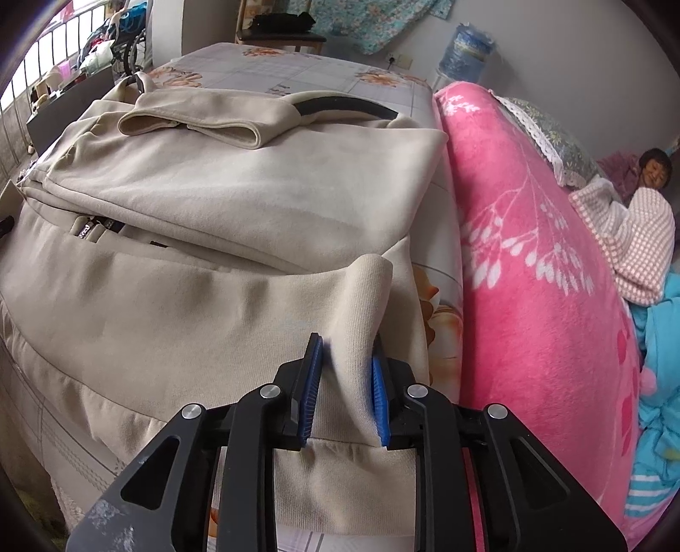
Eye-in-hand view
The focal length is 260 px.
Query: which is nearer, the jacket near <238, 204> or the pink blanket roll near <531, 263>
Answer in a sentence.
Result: Comparing how far the jacket near <238, 204> and the pink blanket roll near <531, 263> are from the camera, the nearer is the jacket.
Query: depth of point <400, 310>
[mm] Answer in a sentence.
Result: The distance from the camera to point <400, 310> is 125 mm.
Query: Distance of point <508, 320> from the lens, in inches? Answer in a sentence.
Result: The estimated depth of point <508, 320> from the camera is 6.2 in.
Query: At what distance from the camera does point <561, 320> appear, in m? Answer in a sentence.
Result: The estimated depth of point <561, 320> from the camera is 0.145 m.
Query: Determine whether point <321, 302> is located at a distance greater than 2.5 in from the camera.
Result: yep
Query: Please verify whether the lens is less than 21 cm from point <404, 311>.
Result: yep
